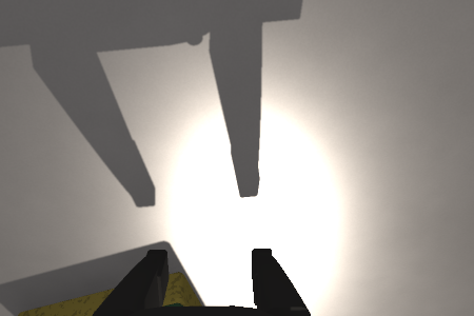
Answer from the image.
What's the straight-line gap from fingertip to point (16,229)? Answer in a sentence. Distance is 9.4 cm.
